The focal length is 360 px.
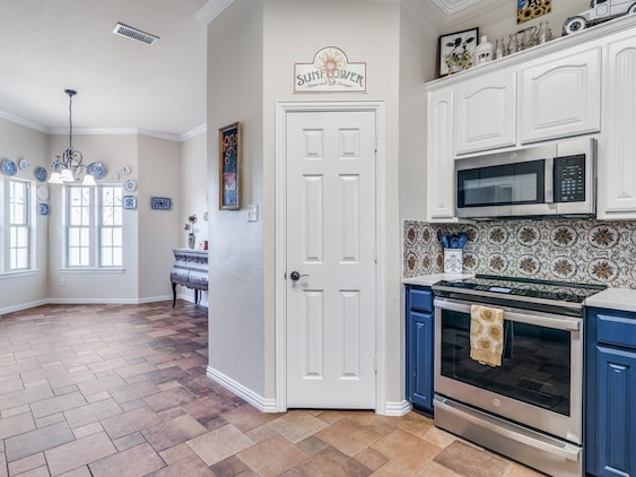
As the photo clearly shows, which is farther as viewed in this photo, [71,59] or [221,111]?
[71,59]

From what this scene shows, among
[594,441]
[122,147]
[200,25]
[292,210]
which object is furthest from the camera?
[122,147]

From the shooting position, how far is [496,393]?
210cm

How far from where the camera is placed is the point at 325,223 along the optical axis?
8.14ft

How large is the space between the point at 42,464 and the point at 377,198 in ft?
8.14

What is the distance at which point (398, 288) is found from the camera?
2.47 meters

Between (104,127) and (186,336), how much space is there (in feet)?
13.1

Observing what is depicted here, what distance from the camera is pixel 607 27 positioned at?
196 centimetres

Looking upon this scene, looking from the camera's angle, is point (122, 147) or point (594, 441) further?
point (122, 147)

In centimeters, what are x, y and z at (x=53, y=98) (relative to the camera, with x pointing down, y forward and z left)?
(-185, 467, 350)

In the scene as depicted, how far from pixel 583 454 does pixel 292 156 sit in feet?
7.64

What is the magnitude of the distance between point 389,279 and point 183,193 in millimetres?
5224

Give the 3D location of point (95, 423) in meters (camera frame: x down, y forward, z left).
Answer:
(1.22, 2.34, 1.47)

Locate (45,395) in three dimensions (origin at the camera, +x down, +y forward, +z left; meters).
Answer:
(1.21, 2.75, 2.12)

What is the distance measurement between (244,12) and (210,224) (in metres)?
1.64

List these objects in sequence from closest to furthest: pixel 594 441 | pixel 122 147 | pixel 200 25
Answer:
pixel 594 441, pixel 200 25, pixel 122 147

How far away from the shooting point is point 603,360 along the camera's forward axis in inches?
69.4

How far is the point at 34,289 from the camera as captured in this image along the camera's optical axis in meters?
5.84

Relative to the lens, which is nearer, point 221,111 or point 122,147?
point 221,111

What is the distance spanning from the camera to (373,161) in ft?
8.02

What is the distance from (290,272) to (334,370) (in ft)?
2.43

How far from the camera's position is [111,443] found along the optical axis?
83.3 inches

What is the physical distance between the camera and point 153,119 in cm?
555
